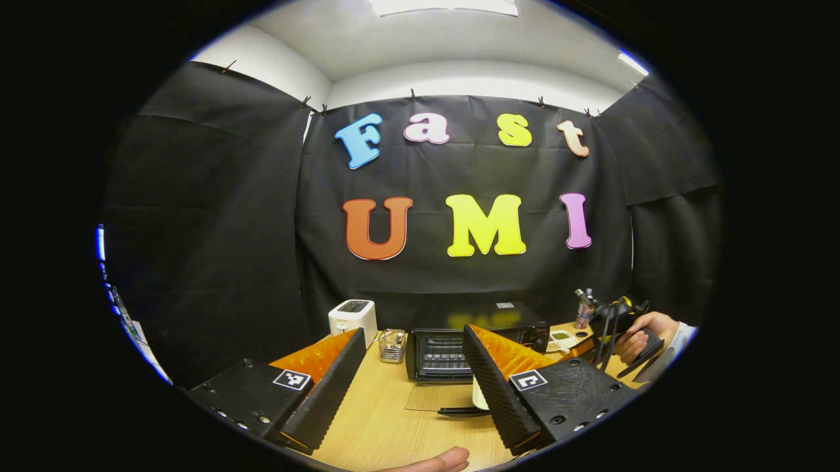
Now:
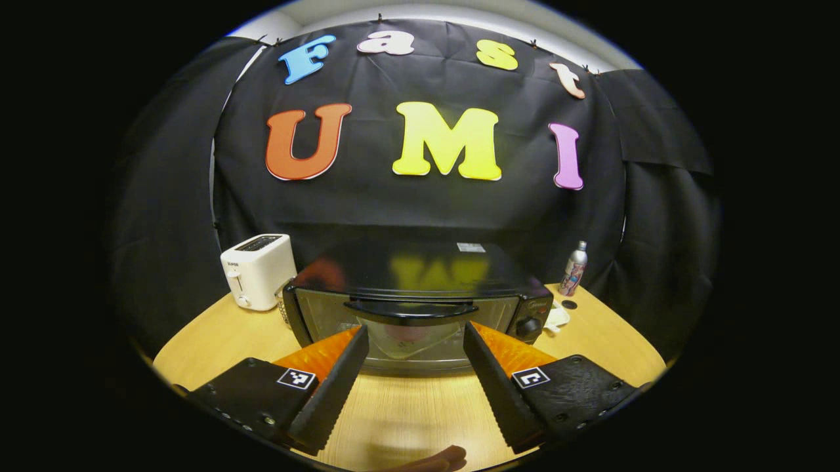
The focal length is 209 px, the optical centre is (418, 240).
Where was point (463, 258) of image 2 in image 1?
[500, 312]
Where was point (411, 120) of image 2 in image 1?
[457, 212]
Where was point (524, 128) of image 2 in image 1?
[541, 203]
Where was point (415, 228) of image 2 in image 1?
[466, 294]
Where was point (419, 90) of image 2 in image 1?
[460, 182]
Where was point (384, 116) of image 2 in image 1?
[437, 209]
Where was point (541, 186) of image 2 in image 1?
[557, 251]
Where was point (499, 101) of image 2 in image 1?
[520, 183]
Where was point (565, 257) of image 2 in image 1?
[577, 301]
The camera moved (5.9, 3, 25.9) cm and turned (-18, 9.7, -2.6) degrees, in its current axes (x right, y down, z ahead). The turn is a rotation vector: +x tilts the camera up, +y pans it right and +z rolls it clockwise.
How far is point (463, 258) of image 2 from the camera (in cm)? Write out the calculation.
In image 1: (500, 312)
Lens distortion: too large to triangulate
Depth by eye ≈ 32.5 cm
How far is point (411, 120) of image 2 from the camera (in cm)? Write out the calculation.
In image 1: (457, 212)
Lens distortion: too large to triangulate
Depth by eye ≈ 56.3 cm
